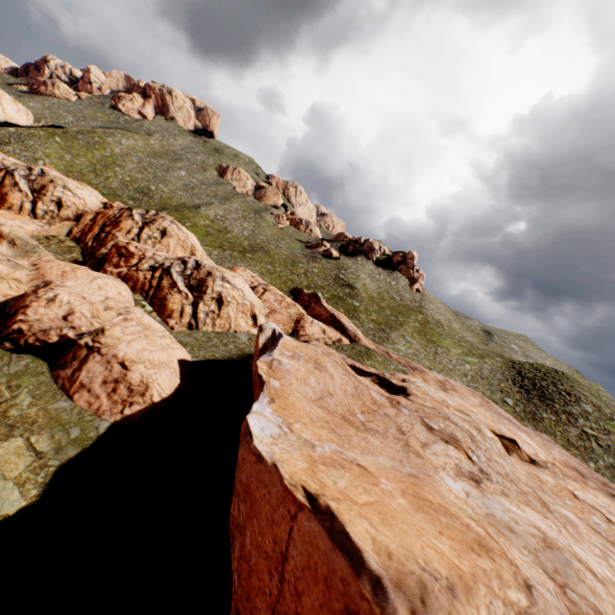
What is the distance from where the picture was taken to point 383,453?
1549 centimetres

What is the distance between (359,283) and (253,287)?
1119 inches

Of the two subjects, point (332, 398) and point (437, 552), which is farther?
point (332, 398)

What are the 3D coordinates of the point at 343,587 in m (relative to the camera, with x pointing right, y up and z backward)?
(0.84, -6.52, -7.16)

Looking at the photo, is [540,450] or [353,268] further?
[353,268]

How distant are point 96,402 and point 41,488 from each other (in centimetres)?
583

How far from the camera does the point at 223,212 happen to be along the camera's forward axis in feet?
257

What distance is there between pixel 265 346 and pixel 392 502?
51.2 ft

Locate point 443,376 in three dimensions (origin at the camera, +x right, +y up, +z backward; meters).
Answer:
(18.60, -9.40, -42.06)

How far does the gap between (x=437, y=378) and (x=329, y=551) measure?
35272 millimetres

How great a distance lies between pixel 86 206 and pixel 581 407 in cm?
7601

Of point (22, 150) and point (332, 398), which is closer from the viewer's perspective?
point (332, 398)

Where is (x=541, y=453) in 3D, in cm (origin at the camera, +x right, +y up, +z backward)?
(2138, -1330, -2809)

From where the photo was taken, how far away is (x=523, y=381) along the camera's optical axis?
46.3 metres

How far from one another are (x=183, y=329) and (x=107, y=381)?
11729mm

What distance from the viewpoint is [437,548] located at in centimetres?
894

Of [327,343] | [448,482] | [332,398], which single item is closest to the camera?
[448,482]

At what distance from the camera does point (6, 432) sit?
16.6 meters

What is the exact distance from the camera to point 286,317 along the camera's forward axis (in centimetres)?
3994

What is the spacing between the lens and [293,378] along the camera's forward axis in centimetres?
1997

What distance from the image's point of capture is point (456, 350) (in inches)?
2055

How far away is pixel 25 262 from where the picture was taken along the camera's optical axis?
3089cm

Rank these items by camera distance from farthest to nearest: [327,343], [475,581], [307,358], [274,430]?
[327,343] → [307,358] → [274,430] → [475,581]
